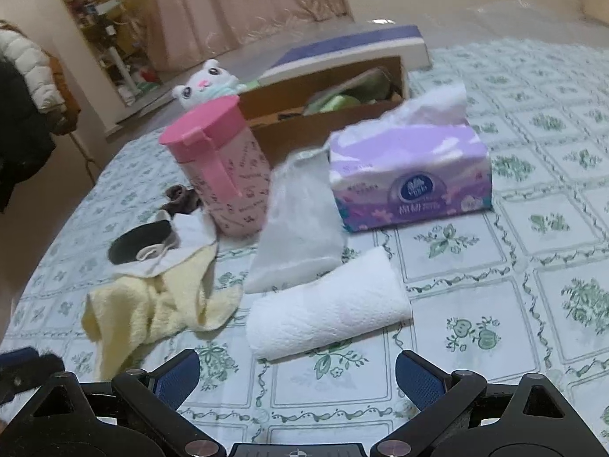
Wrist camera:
physical length of the white paper-towel pack @ (362,297):
12 centimeters
farther from lens, the cardboard box @ (265,107) or the white paper-towel pack @ (362,297):
the cardboard box
required jaw opening for the white paper-towel pack @ (362,297):
5 centimeters
the white bunny plush depth:
59 centimeters
